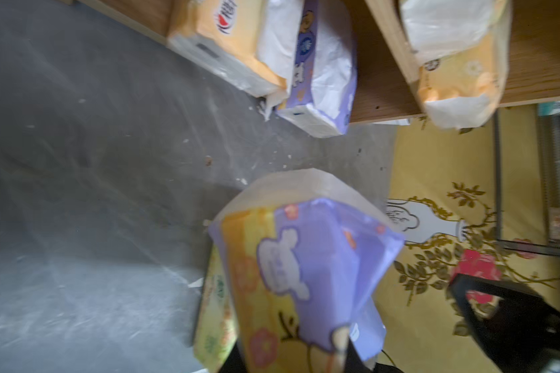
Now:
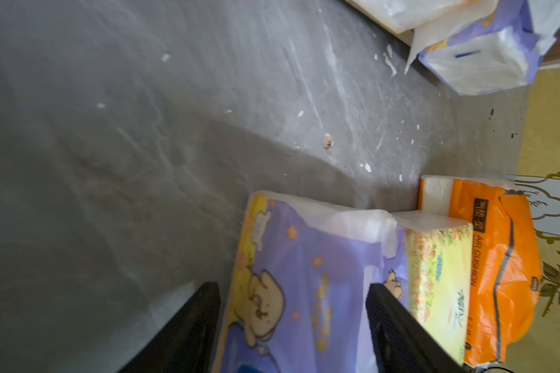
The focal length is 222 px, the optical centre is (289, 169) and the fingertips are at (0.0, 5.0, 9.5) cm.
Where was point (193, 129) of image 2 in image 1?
[99, 145]
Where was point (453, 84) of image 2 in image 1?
[305, 129]
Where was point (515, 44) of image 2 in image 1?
[318, 112]
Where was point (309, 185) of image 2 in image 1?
[191, 189]
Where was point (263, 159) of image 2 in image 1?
[153, 169]
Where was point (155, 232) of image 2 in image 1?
[60, 209]
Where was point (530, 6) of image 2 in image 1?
[312, 94]
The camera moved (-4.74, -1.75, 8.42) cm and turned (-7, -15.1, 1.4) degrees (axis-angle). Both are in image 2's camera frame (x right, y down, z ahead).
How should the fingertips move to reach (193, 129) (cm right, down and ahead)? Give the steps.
Same point in image 1: (99, 145)
Lens distortion: small
Corrected for the turn = (99, 145) rotated by (7, 15.1, -1.4) degrees = (180, 126)
Disparity in x = 180 - 193 = -13 px
Pixels from centre = 180 - 289 = -109 px
Depth = (focal length × move right - pixels from centre × move ahead) / disparity = (222 × (-4.74) - (-109) × 8.42) / (-13) = (-1052.28 - (-917.78)) / (-13) = -134.5 / (-13) = 10.3 cm
Right of the camera = (x - centre x) × depth / focal length = (193 - 289) × 10.3 / 222 = -4.5 cm
Down from the camera = (y - centre y) × depth / focal length = (129 - 169) × 10.3 / 222 = -1.9 cm
Offset = (right, down, depth) - fingertips = (-4.5, -1.9, 10.3) - (0.0, 5.0, 9.5) = (-4.5, -6.9, 0.8) cm
If I closed now, would that point be between the fingertips? no
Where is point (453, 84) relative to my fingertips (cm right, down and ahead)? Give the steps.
Same point in image 1: (305, 129)
Lens distortion: small
Corrected for the turn = (305, 129) rotated by (7, 15.1, -1.4) degrees = (367, 96)
Disparity in x = 367 - 453 = -86 px
Pixels from centre = 367 - 289 = 78 px
Depth = (focal length × move right - pixels from centre × move ahead) / disparity = (222 × (-4.74) - 78 × 8.42) / (-86) = (-1052.28 - 656.76) / (-86) = -1709.04 / (-86) = 19.9 cm
Right of the camera ≈ 14.7 cm
Down from the camera ≈ -7.2 cm
Offset = (right, down, depth) - fingertips = (14.7, -7.2, 19.9) - (0.0, 5.0, 9.5) = (14.7, -12.2, 10.4) cm
If I closed now, would that point be between the fingertips? no
